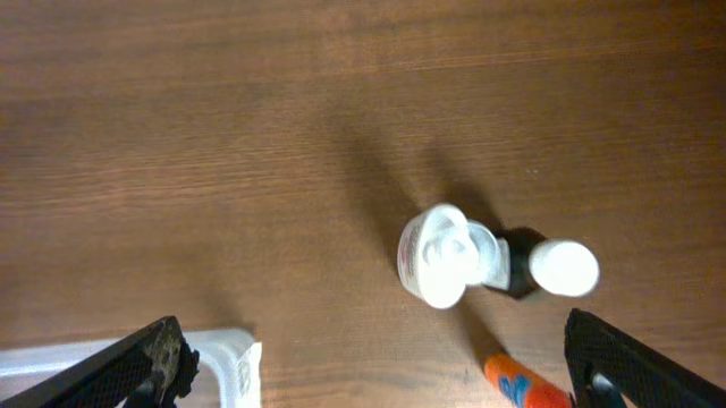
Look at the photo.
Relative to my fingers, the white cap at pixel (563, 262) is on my right.
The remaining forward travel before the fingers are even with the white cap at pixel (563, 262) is 10.4 centimetres.
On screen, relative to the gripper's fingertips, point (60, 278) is higher.
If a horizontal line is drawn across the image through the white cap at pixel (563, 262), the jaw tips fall below it.
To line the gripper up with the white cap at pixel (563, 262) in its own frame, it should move 11.5 centimetres right and 4.6 centimetres down.
